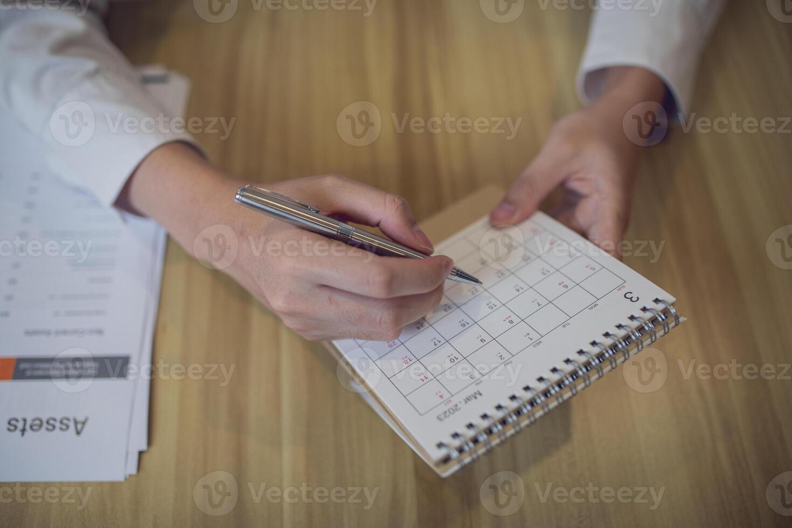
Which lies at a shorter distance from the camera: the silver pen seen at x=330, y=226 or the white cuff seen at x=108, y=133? silver pen
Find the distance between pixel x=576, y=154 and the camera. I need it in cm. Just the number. 38
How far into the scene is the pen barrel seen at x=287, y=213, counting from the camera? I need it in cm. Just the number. 30
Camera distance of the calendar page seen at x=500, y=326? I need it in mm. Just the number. 318
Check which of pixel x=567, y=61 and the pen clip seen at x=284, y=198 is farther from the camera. pixel x=567, y=61
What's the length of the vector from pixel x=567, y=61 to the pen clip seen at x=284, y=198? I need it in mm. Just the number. 289
